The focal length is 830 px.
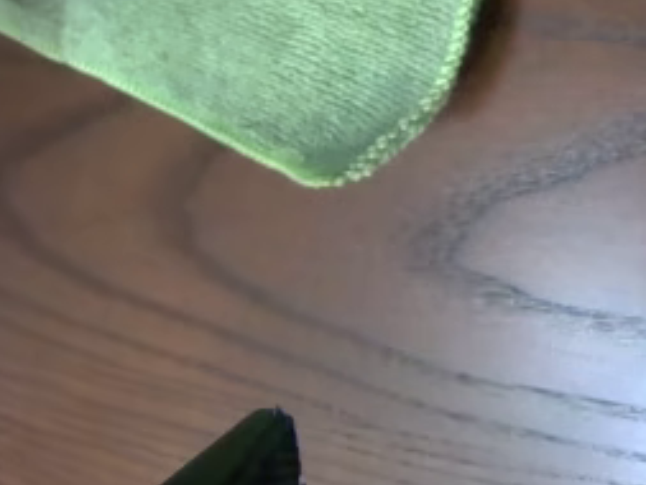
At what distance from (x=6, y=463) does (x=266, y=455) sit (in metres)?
0.307

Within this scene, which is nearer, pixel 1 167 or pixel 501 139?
pixel 501 139

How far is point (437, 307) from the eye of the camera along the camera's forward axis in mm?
214

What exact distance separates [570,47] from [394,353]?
0.316 feet

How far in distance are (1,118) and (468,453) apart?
205 millimetres

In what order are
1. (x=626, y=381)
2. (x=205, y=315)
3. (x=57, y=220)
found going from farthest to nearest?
(x=57, y=220) > (x=205, y=315) > (x=626, y=381)

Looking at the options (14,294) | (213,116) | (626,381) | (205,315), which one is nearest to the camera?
(626,381)

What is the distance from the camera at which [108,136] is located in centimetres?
28.3

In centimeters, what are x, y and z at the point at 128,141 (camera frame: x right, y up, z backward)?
(-5.9, 3.2, -27.8)

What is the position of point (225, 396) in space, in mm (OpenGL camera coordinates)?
(-28, -47, -275)

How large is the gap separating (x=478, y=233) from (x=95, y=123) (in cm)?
14.3

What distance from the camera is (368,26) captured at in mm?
202

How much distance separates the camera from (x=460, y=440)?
220 mm

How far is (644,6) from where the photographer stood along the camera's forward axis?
0.530 feet

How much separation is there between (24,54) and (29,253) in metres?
0.071

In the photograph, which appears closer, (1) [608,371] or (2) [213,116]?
(1) [608,371]

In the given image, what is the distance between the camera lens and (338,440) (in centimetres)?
24.8

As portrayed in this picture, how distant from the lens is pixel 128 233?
288 mm

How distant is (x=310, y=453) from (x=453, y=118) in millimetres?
114

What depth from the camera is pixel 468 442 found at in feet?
0.716

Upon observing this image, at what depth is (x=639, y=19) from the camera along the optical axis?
163 millimetres

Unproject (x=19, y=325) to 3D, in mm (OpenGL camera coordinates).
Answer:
(-109, -30, -341)
